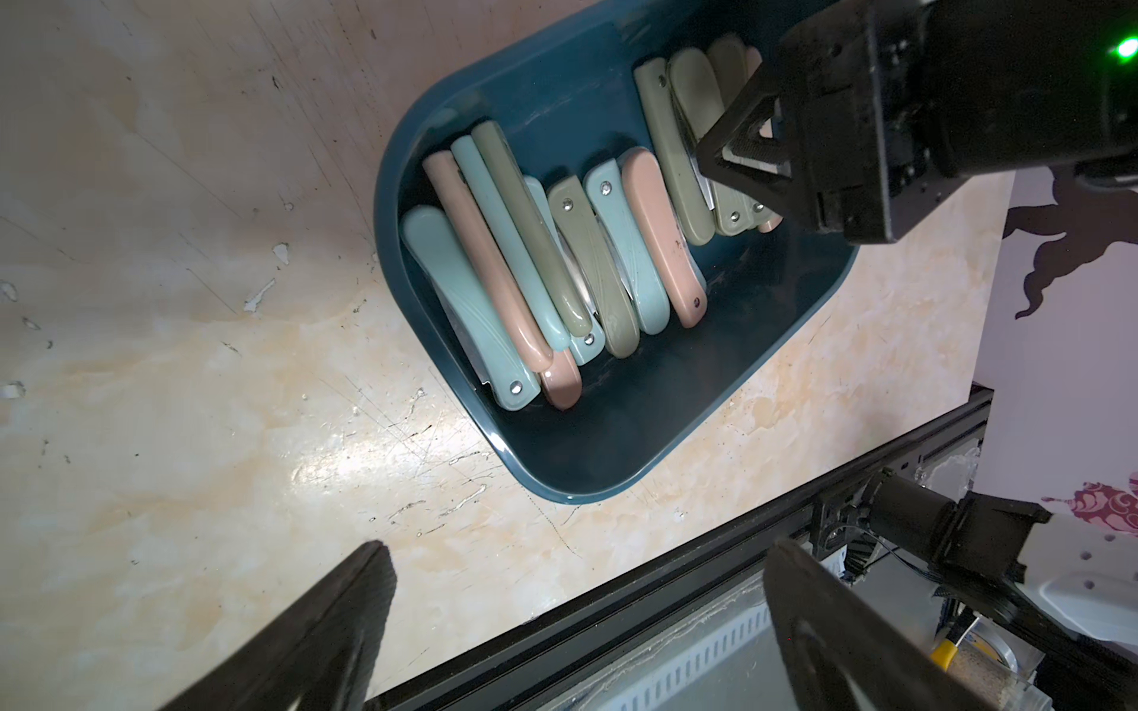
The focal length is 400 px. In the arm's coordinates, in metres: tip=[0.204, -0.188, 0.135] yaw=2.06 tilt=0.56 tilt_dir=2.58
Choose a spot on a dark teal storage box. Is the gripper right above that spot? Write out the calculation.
Dark teal storage box: pixel (654, 396)
Spot straight below the gripper: (455, 407)
Gap right in the image ≈ 0.093 m
Gap up in the image ≈ 0.003 m
Image right, in the arm's axes = (cos(yaw), sin(yaw)) = (cos(2.06), sin(2.06)) = (-0.470, 0.883)
Image up, in the arm's axes = (-sin(yaw), cos(yaw)) = (-0.883, -0.470)
Move = gap right × image right + gap up × image up = 0.093 × (-0.470, 0.883) + 0.003 × (-0.883, -0.470) = (-0.046, 0.081) m
Target = tip + move = (0.204, -0.188) + (-0.046, 0.081) = (0.158, -0.107) m
Length of the move = √((-0.046)² + 0.081²) = 0.093 m
Lined up (within 0.02 m)? 0.093 ≥ 0.02, so no
